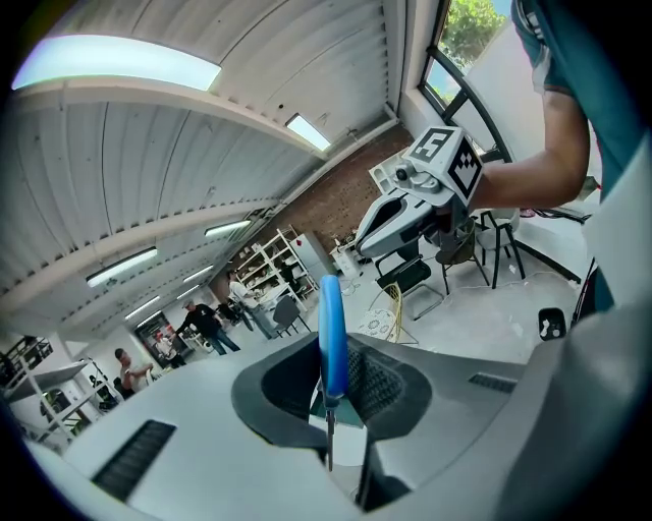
Operator: For pixel (252, 267) and pixel (296, 186), whose distance to the camera is larger?
Robot: Pixel (252, 267).
Operator: How far would I have to move to get from pixel (204, 248) to pixel (345, 128) in a straight line? (in meters)
Robot: 8.11 meters.
Operator: What's the z-distance of pixel (308, 155) from the camera? (in meters)
Robot: 4.96 meters.
